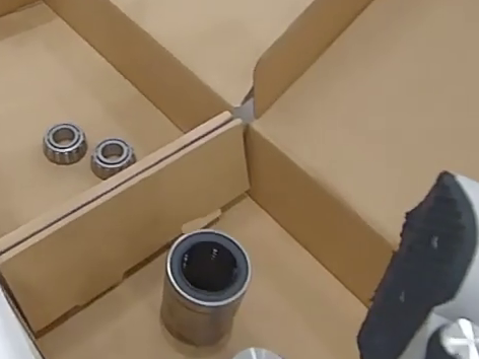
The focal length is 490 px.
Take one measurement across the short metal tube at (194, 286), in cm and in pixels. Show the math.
Physical size ≈ 4.6 cm
Edge pixels: (164, 280), (243, 296)
Apparent size = √((243 − 164)² + (296 − 280)²) = 81 px
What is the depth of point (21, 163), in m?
0.416
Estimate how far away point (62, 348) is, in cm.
32.6
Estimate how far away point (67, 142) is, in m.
0.428
